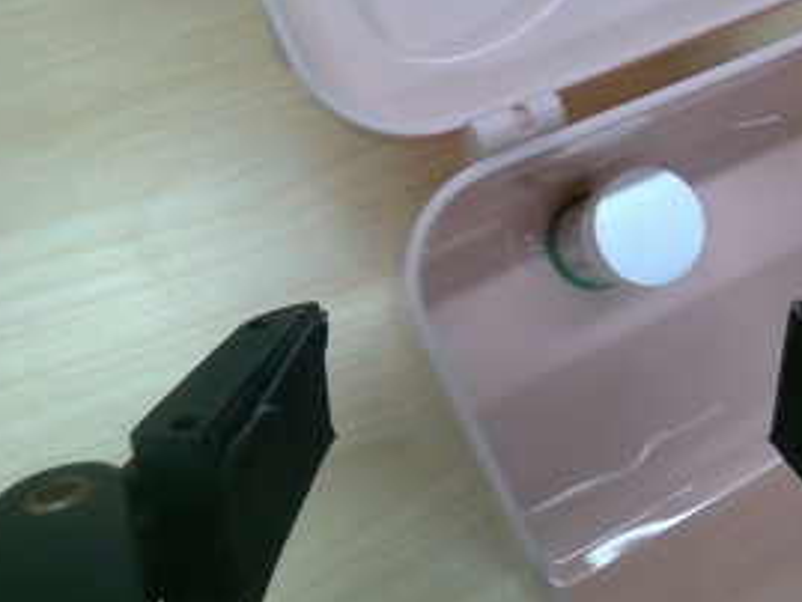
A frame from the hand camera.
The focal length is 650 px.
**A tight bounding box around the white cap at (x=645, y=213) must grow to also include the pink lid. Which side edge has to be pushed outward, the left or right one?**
left

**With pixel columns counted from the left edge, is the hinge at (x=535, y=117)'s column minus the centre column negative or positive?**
positive

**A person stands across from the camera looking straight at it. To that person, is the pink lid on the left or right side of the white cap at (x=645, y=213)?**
right

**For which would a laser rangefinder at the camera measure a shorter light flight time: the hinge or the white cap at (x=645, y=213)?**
the hinge

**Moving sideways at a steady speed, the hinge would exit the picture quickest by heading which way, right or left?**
right

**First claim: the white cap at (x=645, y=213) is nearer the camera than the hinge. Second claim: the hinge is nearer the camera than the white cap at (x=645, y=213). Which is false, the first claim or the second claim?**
the first claim

